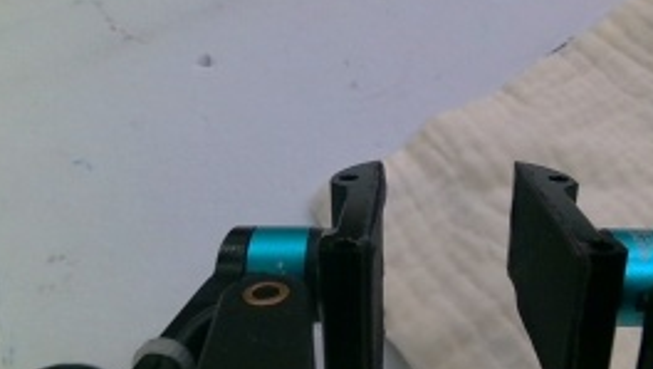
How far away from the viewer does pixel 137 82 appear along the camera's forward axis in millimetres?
211

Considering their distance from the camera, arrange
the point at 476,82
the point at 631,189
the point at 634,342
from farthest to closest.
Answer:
the point at 476,82 → the point at 631,189 → the point at 634,342

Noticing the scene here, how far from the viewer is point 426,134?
0.19 meters

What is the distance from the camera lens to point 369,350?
77 mm

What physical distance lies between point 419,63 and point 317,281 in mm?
148

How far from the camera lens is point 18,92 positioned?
0.21 m

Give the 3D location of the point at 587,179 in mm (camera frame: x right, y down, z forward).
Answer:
(88, -2, 172)

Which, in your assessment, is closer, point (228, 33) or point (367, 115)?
point (367, 115)

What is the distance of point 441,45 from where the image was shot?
0.702 feet

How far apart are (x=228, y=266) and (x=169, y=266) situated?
0.09m

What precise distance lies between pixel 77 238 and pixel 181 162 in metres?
0.04

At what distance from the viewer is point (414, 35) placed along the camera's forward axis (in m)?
0.22

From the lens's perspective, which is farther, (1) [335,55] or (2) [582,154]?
(1) [335,55]

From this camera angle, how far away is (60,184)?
7.31 inches

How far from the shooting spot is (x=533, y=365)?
0.14 metres

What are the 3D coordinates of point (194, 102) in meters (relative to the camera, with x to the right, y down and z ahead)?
(-0.047, -0.030, 0.203)

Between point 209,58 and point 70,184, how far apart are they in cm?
6.9

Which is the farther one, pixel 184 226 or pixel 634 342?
pixel 184 226

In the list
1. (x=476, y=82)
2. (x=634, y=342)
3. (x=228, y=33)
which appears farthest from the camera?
(x=228, y=33)

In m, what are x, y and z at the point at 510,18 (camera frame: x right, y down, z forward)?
(0.079, -0.071, 0.221)

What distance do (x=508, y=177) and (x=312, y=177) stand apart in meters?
0.07

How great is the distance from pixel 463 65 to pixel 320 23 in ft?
0.20

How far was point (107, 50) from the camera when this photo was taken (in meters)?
0.22
